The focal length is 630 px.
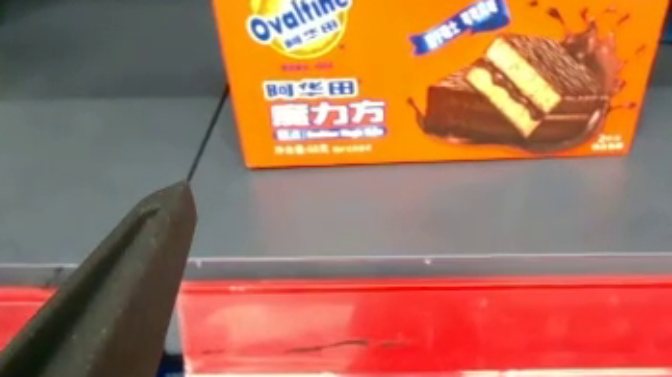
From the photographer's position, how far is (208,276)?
25.4cm

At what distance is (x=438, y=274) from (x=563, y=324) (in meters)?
0.05

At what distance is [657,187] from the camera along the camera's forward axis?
0.26 metres

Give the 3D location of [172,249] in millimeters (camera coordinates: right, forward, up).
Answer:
(-28, 112, -11)

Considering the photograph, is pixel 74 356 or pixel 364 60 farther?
pixel 364 60

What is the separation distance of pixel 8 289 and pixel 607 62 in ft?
0.85

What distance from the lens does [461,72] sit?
10.31 inches

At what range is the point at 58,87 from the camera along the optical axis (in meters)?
0.39

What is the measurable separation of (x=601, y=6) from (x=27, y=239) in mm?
252

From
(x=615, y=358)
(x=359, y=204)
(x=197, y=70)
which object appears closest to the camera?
(x=615, y=358)

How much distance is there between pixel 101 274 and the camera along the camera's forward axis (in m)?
0.10

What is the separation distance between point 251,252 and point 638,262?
0.494 feet

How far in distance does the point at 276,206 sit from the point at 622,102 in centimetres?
15.8

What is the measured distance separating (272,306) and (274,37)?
0.11m

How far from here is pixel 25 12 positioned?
49.5 cm

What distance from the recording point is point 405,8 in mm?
248

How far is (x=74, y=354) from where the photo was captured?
84 millimetres

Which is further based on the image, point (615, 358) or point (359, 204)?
point (359, 204)

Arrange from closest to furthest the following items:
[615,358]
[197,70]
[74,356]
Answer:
[74,356]
[615,358]
[197,70]

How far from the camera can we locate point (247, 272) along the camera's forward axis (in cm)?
25.1

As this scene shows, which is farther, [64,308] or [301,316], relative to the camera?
[301,316]

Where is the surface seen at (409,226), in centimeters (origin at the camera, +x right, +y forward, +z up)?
(3.1, 25.5, -1.6)

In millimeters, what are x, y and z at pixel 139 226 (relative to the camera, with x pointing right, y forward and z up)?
(-33, 108, -6)
